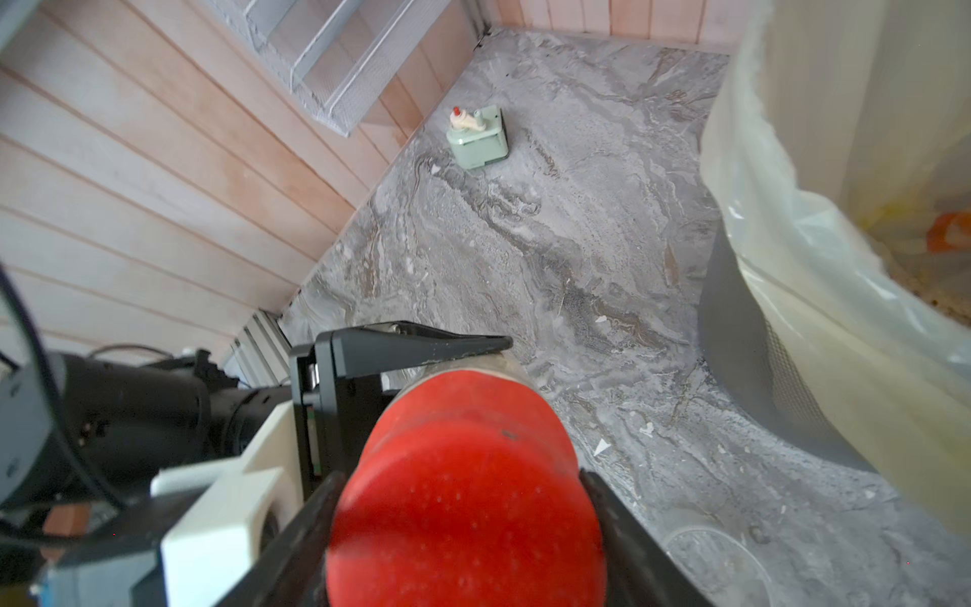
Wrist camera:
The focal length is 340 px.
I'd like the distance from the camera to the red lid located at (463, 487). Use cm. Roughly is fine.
7 cm

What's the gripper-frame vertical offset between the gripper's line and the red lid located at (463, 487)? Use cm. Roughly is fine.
up by 2 cm

